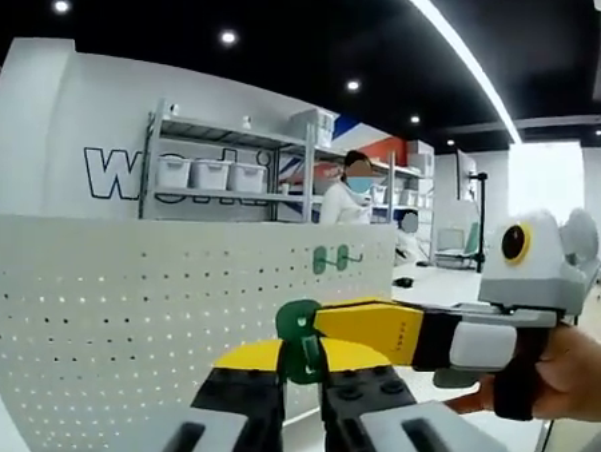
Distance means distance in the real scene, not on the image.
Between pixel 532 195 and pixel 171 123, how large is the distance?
5.60 m

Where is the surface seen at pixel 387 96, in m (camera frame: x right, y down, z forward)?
(1.302, -1.879, 3.712)

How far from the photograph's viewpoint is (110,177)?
2108 millimetres

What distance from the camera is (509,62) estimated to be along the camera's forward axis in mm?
2214

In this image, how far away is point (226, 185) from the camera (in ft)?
7.75

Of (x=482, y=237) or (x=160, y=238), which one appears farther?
(x=482, y=237)

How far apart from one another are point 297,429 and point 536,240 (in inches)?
18.94

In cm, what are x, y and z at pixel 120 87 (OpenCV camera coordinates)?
(-172.1, -129.0, 205.5)

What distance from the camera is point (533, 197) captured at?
150.72 inches

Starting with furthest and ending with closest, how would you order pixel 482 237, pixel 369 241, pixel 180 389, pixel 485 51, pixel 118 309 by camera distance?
pixel 485 51, pixel 482 237, pixel 369 241, pixel 180 389, pixel 118 309

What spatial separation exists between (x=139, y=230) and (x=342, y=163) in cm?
343.4

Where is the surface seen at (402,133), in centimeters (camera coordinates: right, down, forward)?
(186.2, -165.8, 468.8)

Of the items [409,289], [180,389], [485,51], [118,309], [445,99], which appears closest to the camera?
[118,309]

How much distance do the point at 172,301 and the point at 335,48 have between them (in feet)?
10.29

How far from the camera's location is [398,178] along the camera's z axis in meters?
4.40

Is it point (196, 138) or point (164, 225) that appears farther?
point (196, 138)

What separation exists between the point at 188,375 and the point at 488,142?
5.84m

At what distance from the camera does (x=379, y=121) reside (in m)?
4.36

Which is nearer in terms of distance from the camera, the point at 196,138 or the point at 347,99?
the point at 196,138

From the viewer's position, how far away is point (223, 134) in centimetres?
242.9

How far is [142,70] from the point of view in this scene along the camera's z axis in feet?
7.10

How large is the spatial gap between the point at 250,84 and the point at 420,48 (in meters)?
2.00

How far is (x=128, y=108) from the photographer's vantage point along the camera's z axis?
214.4cm
